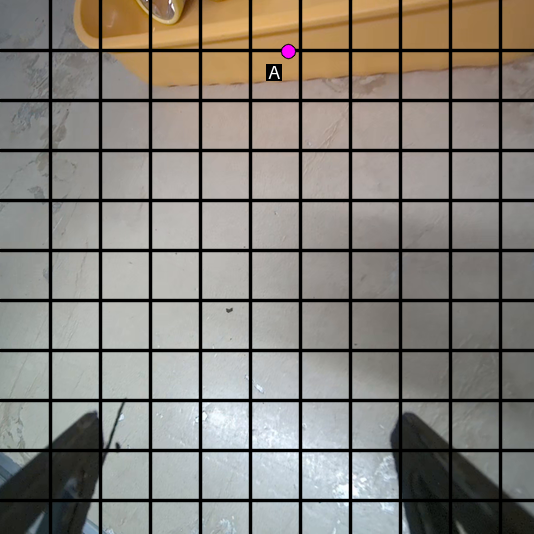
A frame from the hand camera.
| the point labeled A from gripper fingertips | 21.3 cm |
